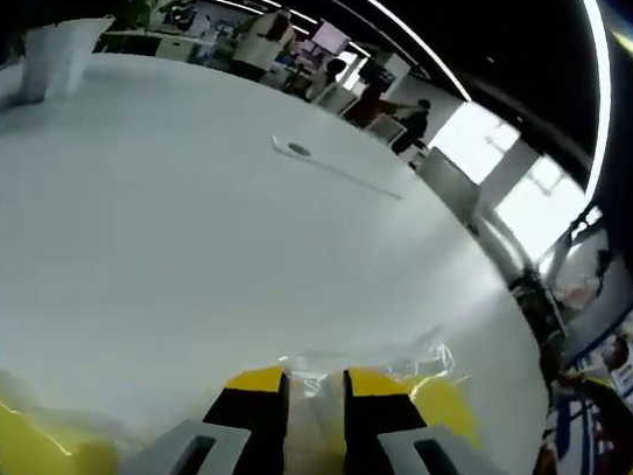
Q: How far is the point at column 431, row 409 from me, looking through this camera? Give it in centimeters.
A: 9.5 cm or so.
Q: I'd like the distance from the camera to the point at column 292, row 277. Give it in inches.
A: I'd estimate 6.9 in.
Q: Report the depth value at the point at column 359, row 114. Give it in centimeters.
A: The camera is 291.4 cm from the point at column 359, row 114.
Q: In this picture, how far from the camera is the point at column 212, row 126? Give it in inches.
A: Depth: 11.4 in.
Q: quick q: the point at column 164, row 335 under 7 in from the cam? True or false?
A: true
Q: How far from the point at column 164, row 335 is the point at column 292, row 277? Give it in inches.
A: About 3.8 in, straight-line.
